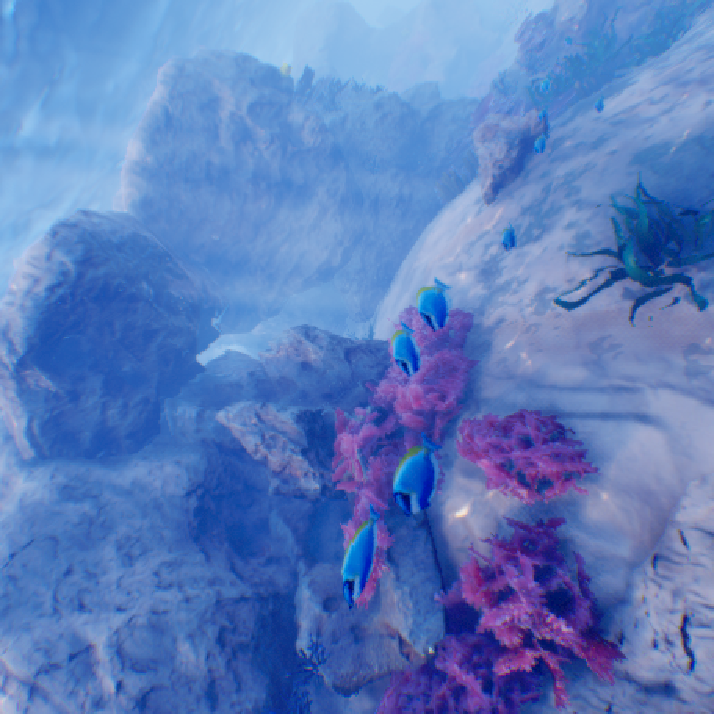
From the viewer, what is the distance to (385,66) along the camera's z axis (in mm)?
32264

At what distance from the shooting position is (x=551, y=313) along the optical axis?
6745mm

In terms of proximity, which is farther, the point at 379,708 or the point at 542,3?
the point at 542,3

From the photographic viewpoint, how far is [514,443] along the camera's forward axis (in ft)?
17.7

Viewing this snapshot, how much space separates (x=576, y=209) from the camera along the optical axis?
24.5 feet

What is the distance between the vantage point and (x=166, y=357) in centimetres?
1056

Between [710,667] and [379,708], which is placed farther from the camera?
[379,708]

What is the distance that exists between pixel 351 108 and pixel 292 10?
33166 mm

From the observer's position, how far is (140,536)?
7.83m

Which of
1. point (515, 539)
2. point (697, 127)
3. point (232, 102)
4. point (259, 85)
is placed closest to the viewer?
point (515, 539)

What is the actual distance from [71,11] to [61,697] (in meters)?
16.0

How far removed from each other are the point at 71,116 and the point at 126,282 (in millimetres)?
11654

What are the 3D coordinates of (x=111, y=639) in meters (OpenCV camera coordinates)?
(-3.13, 3.60, 6.46)

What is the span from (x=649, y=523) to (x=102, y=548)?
7.26 m

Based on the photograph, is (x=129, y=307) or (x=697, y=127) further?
(x=129, y=307)

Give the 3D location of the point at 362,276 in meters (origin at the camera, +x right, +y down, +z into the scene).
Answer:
(0.17, -2.65, 16.31)

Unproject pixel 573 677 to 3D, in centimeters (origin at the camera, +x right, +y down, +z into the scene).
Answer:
(195, 287, 457)

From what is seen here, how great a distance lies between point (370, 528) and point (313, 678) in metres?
3.48

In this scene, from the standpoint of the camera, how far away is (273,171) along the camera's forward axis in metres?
14.5

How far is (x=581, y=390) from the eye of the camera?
18.7ft

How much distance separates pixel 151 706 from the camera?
20.4 feet

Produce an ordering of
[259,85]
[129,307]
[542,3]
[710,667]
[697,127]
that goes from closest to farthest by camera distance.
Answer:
[710,667], [697,127], [129,307], [259,85], [542,3]

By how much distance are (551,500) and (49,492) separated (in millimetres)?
7729
